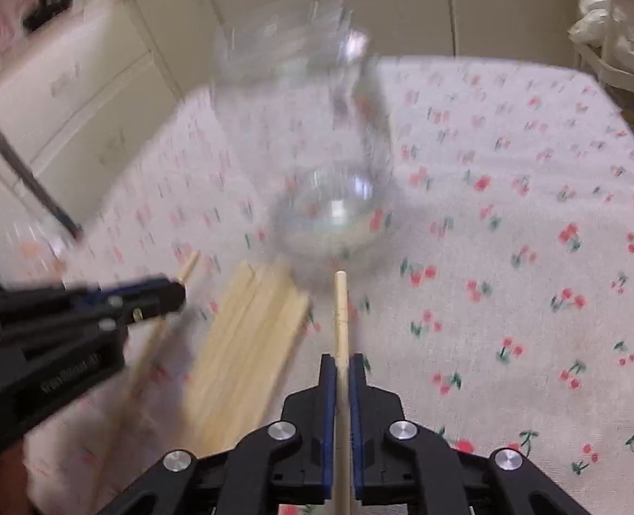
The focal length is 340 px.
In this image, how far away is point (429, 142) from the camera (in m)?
0.22

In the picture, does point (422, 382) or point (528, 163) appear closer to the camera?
point (422, 382)

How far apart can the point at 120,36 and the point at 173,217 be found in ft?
4.11

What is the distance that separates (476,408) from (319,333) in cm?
8.1

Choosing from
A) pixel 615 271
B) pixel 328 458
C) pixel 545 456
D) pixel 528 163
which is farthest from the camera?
pixel 528 163

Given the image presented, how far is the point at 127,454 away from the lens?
5.59 inches

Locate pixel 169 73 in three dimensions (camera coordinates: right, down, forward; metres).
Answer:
(-0.644, -0.796, 1.187)

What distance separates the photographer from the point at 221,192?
0.828ft

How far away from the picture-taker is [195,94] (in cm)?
41.9

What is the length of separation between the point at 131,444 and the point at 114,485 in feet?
0.10

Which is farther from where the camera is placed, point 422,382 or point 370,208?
point 370,208

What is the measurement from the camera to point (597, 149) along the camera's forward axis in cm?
17.6

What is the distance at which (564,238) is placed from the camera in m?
0.15

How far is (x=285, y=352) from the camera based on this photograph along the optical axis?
158 mm

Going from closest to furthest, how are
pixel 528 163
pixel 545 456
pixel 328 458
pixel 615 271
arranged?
pixel 328 458 → pixel 545 456 → pixel 615 271 → pixel 528 163

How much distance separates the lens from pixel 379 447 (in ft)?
0.23

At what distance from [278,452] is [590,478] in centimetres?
12.5

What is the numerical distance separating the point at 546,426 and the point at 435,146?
191 mm

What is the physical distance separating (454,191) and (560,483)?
0.17 meters

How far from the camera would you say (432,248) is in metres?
0.17

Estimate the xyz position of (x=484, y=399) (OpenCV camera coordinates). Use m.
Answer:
(0.069, 0.058, 0.117)

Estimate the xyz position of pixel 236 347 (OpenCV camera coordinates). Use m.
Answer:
(-0.042, 0.046, 0.165)

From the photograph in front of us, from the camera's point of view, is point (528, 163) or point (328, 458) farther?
point (528, 163)
